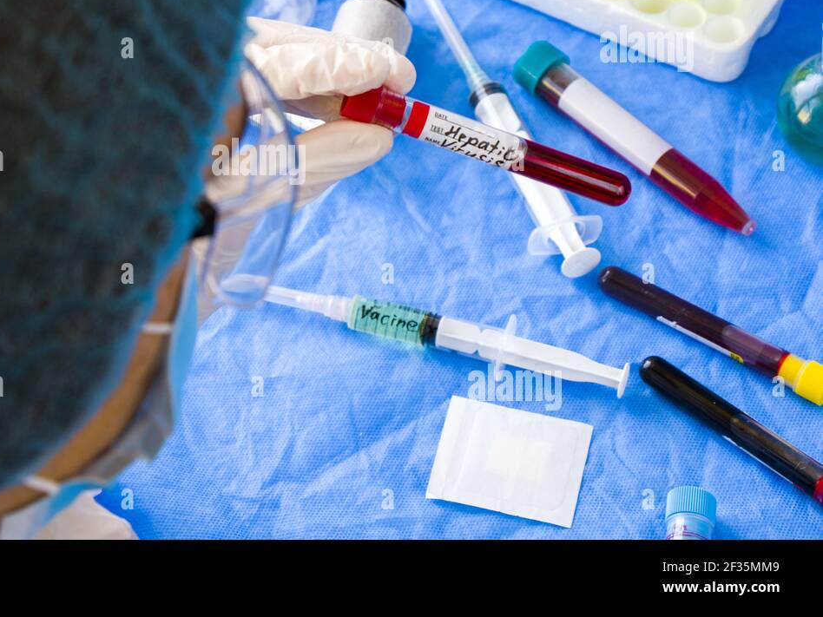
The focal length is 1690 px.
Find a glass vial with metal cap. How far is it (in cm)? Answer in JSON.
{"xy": [378, 13], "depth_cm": 64.1}
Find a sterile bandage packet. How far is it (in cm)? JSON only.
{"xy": [510, 462], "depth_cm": 56.4}
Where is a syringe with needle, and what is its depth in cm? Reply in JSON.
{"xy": [453, 338], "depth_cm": 58.5}
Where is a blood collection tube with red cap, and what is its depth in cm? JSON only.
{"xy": [488, 145], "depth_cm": 56.6}
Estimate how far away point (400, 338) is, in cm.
59.3
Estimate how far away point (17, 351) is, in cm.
41.0
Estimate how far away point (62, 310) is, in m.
0.414
